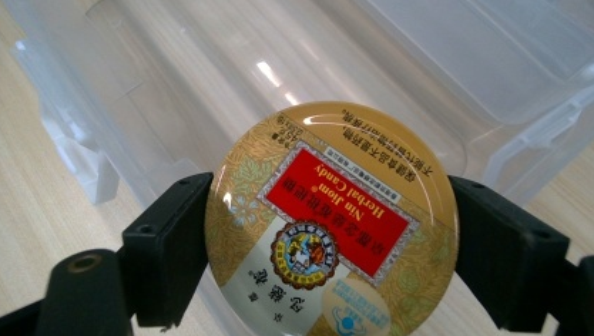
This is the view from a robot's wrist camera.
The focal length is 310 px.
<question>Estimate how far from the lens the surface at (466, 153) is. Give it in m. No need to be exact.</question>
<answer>0.23</answer>
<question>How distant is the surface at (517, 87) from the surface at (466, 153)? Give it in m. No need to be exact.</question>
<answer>0.07</answer>
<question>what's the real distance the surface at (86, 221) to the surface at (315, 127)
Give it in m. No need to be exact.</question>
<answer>0.21</answer>
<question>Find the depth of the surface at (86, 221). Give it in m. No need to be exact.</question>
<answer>0.21</answer>
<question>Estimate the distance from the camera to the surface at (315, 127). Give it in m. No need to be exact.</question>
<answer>0.08</answer>
